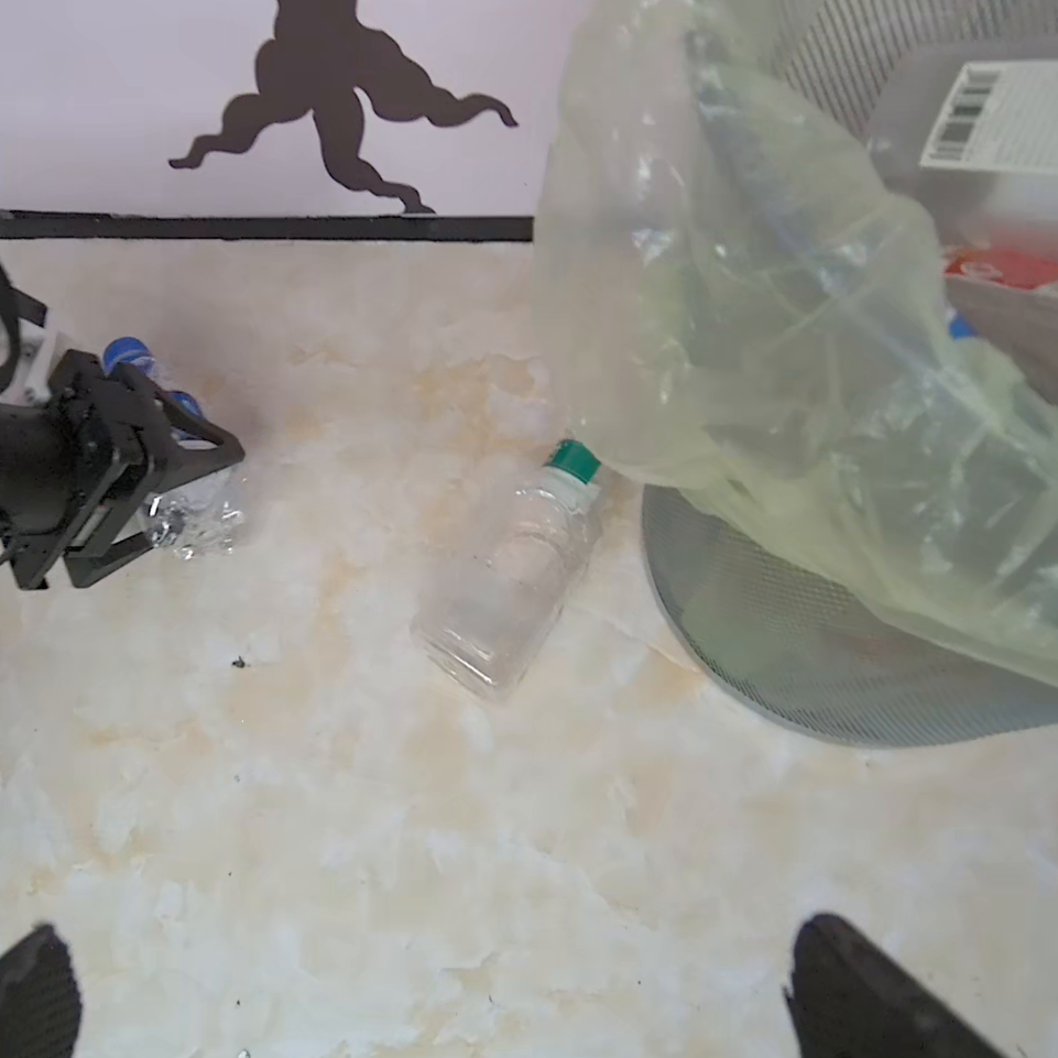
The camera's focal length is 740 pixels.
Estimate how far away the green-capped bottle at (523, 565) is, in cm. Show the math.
Real size ≈ 7.0 cm
Opposite edges: (464, 532), (569, 591)
Size in the image = √((569 − 464)² + (591 − 532)²) = 120 px
Distance from the camera = focal length × real size ÷ size in the image = 740 × 7.0 ÷ 120 = 43.2 cm
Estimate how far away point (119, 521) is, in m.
0.363
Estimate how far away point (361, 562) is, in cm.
43.9
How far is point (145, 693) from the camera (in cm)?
42.7
